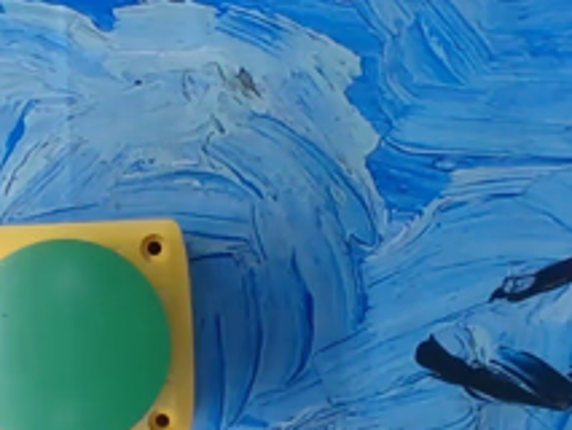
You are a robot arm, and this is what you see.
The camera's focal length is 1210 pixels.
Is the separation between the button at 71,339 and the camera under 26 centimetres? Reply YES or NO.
NO.
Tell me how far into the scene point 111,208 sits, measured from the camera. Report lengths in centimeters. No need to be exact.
Approximately 42 centimetres.
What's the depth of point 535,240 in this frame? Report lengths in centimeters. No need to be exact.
Approximately 44 centimetres.
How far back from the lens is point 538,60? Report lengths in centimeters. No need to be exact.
Approximately 44 centimetres.
